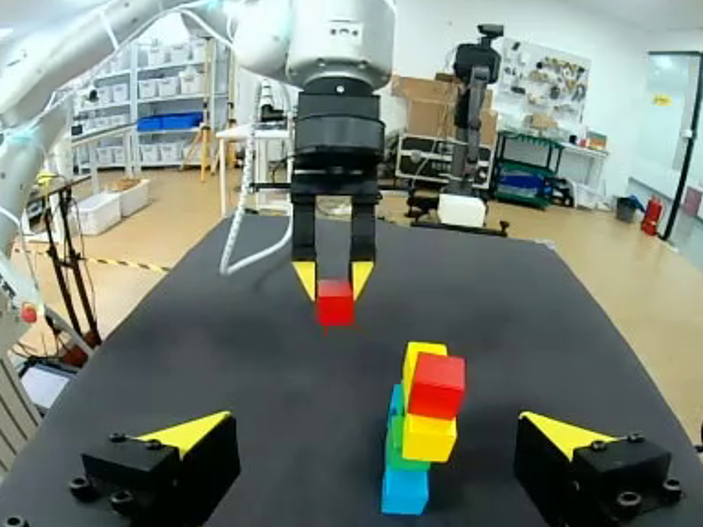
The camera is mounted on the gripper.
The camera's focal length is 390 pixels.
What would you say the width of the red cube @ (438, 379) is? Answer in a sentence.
In reality, the red cube @ (438, 379) is 30 mm wide.
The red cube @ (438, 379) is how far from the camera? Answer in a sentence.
From the lens, the red cube @ (438, 379) is about 222 mm away.
